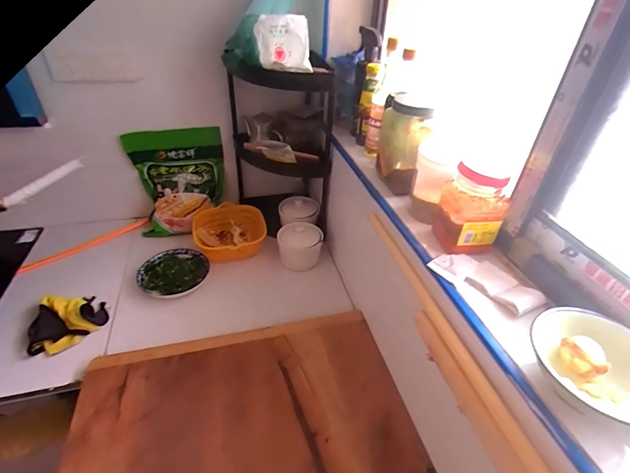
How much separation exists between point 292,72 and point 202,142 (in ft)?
1.36

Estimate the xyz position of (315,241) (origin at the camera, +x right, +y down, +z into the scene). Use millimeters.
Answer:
(2, 13, 994)

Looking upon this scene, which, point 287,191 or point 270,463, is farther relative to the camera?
point 287,191

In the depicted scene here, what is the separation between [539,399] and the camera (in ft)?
1.23

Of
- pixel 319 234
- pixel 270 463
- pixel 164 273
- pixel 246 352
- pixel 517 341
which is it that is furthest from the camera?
pixel 319 234

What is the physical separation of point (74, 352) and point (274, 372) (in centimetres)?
46.6

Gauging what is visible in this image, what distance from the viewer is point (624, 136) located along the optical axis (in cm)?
42.5

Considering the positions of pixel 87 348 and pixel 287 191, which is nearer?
pixel 87 348

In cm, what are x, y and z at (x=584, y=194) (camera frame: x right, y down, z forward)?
(36.1, -5.6, 47.3)

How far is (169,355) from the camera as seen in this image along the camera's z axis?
0.75 meters

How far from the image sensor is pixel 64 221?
1.10m

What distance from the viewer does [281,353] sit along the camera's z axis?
0.73 m

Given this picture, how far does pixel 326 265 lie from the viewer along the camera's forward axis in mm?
1018

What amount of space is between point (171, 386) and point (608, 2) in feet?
2.80

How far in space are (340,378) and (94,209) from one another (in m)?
0.93

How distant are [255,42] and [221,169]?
1.396ft

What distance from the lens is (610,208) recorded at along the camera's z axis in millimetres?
466

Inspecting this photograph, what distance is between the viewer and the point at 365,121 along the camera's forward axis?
86.6 centimetres

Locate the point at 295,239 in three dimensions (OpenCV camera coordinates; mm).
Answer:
(-56, 8, 998)

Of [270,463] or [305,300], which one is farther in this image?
[305,300]

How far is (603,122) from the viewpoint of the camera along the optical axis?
42.3cm

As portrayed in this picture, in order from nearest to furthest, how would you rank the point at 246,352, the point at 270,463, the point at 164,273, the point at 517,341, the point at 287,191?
1. the point at 517,341
2. the point at 270,463
3. the point at 246,352
4. the point at 164,273
5. the point at 287,191

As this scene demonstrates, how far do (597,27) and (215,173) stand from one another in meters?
0.98
